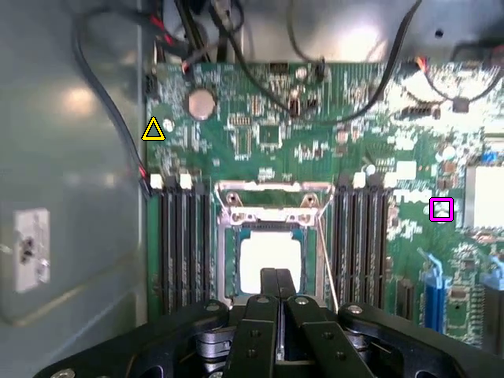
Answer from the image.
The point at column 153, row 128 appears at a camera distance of 227 mm.
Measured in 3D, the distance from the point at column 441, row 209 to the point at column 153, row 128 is 216 mm.
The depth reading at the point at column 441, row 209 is 219 mm.
